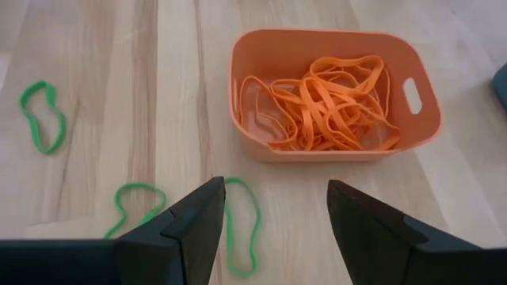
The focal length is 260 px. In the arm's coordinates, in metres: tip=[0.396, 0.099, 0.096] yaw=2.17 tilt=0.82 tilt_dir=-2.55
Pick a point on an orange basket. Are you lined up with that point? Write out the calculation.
Orange basket: at (275, 54)
Going straight down, the gripper lands at: (267, 225)
Error right in the image ~ 0.007 m
Error up in the image ~ 0.138 m
Image right, in the arm's axes = (cos(yaw), sin(yaw)) = (cos(2.17), sin(2.17)) = (-0.564, 0.826)
Image up, in the arm's axes = (-sin(yaw), cos(yaw)) = (-0.826, -0.564)
Move = error right * image right + error up * image up = 0.007 * (-0.564, 0.826) + 0.138 * (-0.826, -0.564) = (-0.118, -0.072) m
New position = tip + move = (0.396, 0.099) + (-0.118, -0.072) = (0.278, 0.027) m
Distance to move = sqrt((-0.118)**2 + (-0.072)**2) = 0.138 m
Lined up (within 0.02 m)? 0.138 >= 0.02, so no
